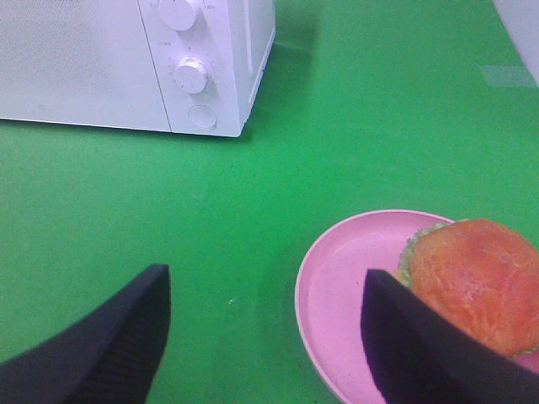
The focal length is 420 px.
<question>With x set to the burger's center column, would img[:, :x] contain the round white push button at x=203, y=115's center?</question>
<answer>Yes.</answer>
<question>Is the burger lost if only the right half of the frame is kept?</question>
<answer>No.</answer>
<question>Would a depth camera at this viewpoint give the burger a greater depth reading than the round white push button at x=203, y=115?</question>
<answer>No.</answer>
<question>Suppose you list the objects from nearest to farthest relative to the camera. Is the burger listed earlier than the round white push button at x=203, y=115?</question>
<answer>Yes.</answer>
